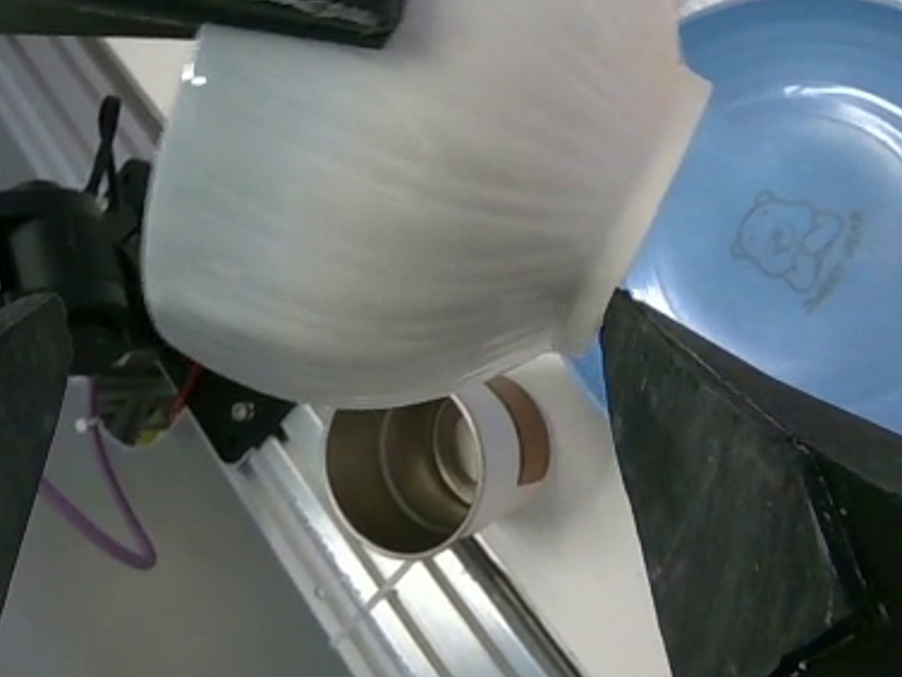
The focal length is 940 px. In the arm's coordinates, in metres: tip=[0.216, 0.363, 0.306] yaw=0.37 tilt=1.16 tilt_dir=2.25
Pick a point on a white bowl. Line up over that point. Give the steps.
White bowl: pixel (384, 226)
Where the gripper would land: (770, 356)
Offset right in the image: about 0.022 m (measured parallel to the ground, though from here the point appears left of the landing spot)
Offset up in the image: about 0.011 m
Image right, in the arm's axes = (cos(yaw), sin(yaw)) = (cos(0.37), sin(0.37)) = (0.932, 0.362)
Image up, in the arm's axes = (-sin(yaw), cos(yaw)) = (-0.362, 0.932)
Move = offset right * image right + offset up * image up = 0.022 * (0.932, 0.362) + 0.011 * (-0.362, 0.932) = (0.017, 0.018) m
New position = tip + move = (0.216, 0.363) + (0.017, 0.018) = (0.233, 0.381) m
Distance to move = sqrt(0.017^2 + 0.018^2) = 0.025 m
Lined up to begin with (within 0.02 m)? 0.025 >= 0.02, so no
